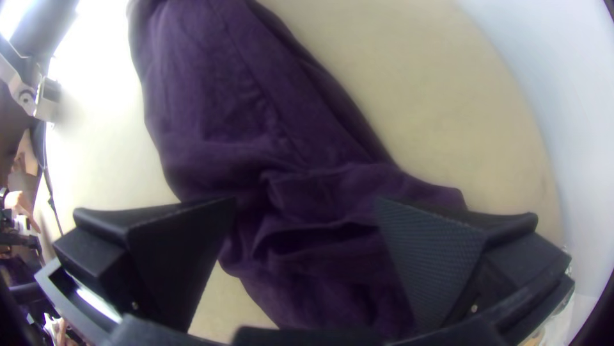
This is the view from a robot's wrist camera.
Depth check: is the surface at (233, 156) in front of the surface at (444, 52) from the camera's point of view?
Yes.

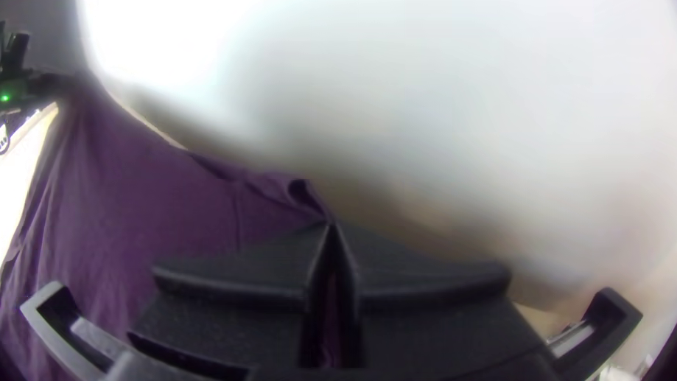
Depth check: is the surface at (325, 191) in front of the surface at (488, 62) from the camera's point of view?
No.

